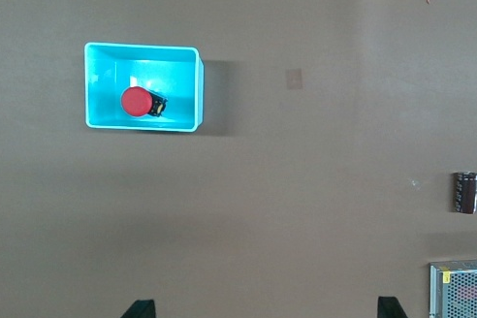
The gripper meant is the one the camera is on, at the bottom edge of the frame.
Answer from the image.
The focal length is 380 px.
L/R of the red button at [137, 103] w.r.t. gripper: left
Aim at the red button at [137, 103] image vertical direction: up
